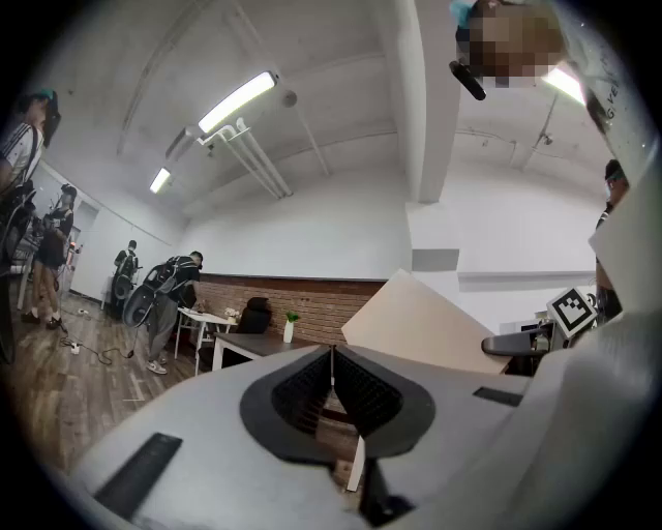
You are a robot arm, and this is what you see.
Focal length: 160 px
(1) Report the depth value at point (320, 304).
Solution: Estimated at 5.6 ft.
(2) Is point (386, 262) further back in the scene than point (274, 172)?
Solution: No.
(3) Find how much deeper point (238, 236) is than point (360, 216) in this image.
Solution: Roughly 2.2 ft farther from the camera.
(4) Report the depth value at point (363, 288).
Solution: Its depth is about 5.3 ft.
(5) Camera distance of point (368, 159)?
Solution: Looks like 6.6 ft.
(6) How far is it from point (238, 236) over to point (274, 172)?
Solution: ~4.2 ft
